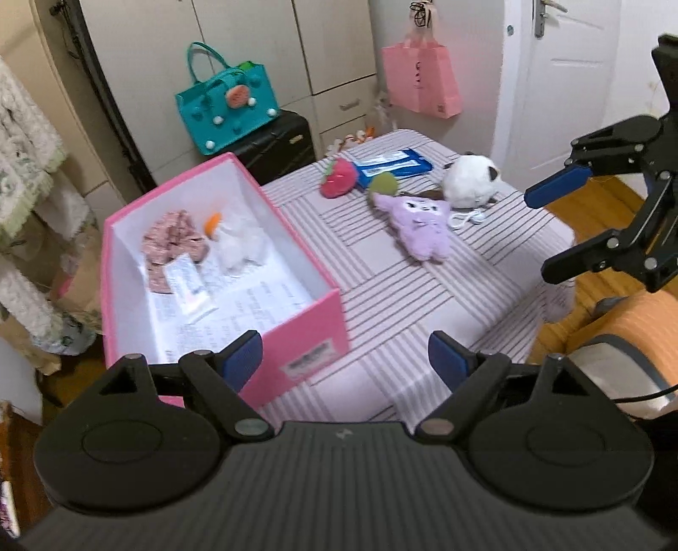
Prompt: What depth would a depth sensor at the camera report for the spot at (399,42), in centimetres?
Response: 103.4 cm

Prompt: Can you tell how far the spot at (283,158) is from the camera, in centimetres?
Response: 101.3 cm

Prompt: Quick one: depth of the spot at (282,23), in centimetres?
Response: 89.1 cm

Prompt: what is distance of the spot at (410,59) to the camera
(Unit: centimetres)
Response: 95.8 cm

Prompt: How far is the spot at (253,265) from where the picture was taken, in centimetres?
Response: 40.0 cm

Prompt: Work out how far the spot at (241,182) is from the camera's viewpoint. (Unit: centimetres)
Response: 40.5 cm

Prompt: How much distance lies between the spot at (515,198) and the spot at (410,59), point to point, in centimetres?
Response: 82.4 cm

